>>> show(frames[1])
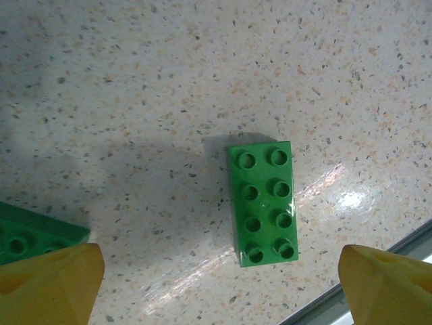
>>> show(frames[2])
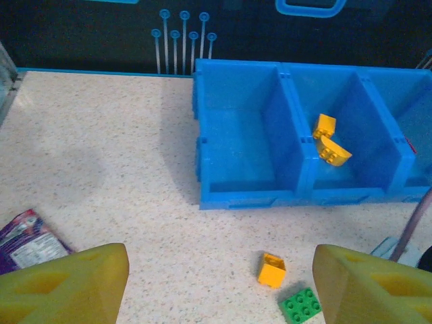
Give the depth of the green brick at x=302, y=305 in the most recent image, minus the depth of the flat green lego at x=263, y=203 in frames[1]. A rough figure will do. 21 centimetres.
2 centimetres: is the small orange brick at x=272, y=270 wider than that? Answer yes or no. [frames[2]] Yes.
